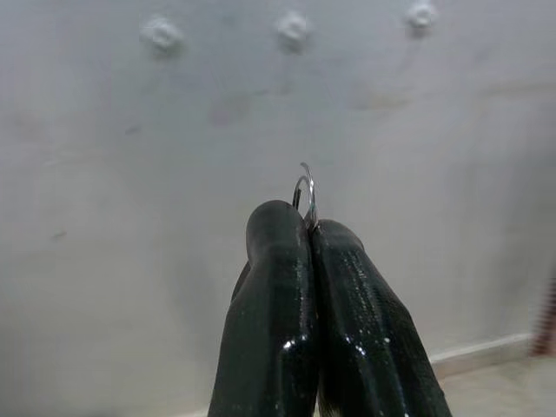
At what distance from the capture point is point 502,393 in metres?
0.946

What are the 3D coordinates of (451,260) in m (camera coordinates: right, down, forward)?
(0.416, 0.135, 0.862)

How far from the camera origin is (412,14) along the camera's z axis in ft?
2.084

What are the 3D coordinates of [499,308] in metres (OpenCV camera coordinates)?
(0.593, 0.282, 0.959)

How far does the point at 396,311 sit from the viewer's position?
0.062 m

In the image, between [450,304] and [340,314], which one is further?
[450,304]

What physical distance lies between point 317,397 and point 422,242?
2.742 ft

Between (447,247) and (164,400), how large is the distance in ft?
2.552

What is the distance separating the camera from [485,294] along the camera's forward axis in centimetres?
92.5

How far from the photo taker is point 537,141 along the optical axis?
31.93 inches

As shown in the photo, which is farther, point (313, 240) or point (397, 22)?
point (397, 22)

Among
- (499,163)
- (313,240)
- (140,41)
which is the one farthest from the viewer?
(499,163)

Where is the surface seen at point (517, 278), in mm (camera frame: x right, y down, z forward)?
(622, 194, 929)

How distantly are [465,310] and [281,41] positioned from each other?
807 millimetres

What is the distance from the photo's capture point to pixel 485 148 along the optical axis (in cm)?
79.6

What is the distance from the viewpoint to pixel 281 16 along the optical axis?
1.941ft

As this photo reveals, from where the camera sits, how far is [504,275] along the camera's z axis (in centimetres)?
91.4

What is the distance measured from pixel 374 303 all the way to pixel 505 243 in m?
0.980

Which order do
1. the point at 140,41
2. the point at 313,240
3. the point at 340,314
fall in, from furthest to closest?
the point at 140,41 > the point at 313,240 > the point at 340,314

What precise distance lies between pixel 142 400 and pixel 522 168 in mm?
1049

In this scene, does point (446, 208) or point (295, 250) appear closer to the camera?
point (295, 250)

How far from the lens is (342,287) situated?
0.211 feet

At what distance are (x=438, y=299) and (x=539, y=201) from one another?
33.6cm
